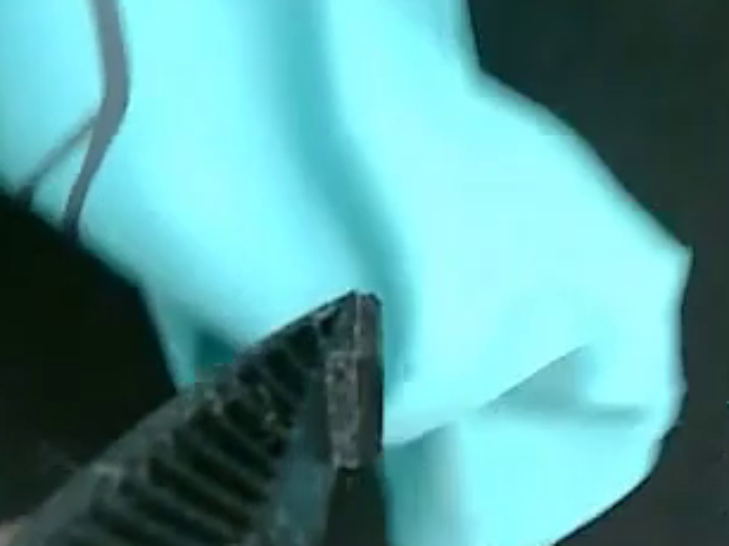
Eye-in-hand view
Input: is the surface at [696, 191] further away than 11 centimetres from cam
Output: Yes
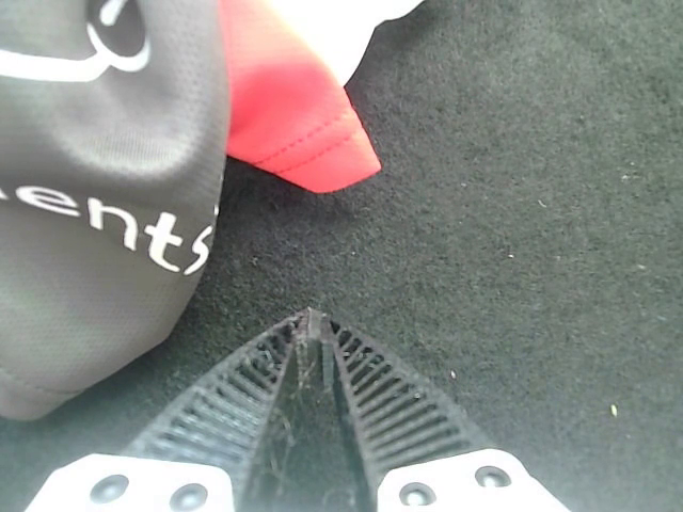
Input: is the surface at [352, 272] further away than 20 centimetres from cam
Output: No
